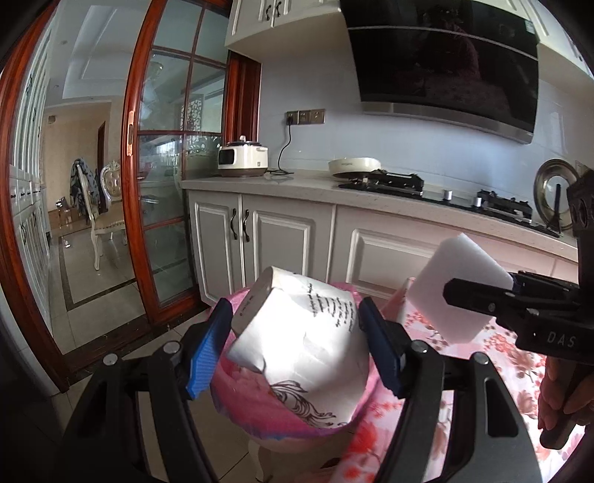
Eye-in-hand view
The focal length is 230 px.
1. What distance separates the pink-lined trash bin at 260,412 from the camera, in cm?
Roughly 18.4 cm
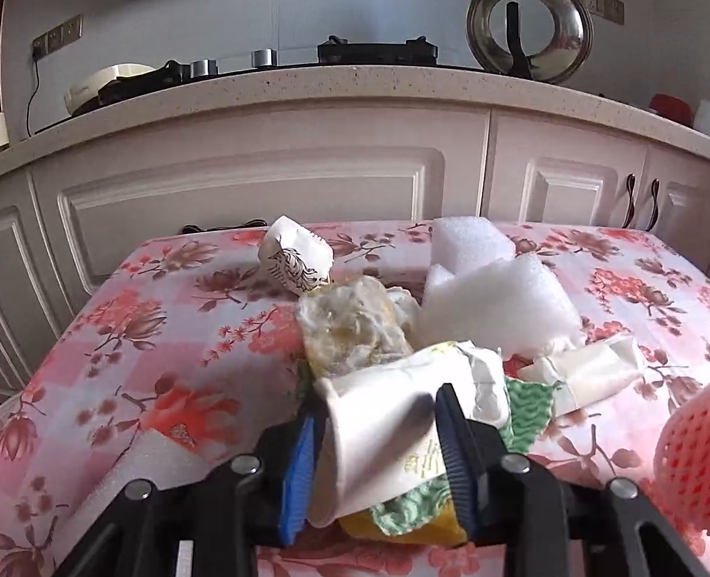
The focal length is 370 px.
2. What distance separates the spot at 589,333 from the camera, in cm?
Roughly 26.4 cm
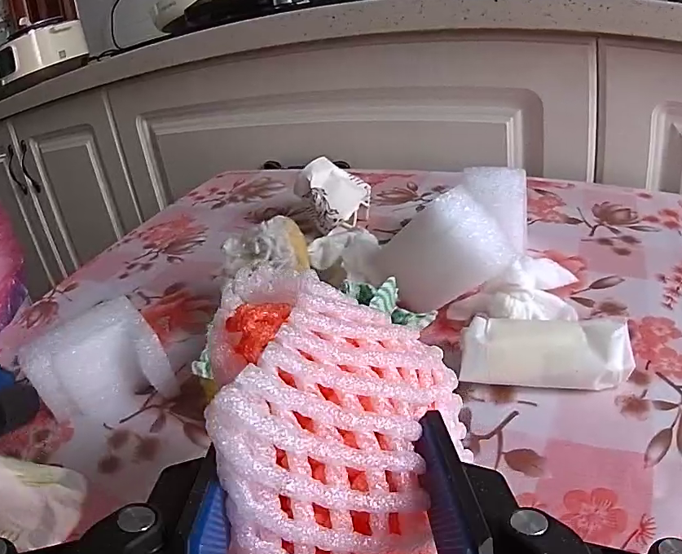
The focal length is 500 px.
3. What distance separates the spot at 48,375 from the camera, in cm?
Roughly 26.4 cm
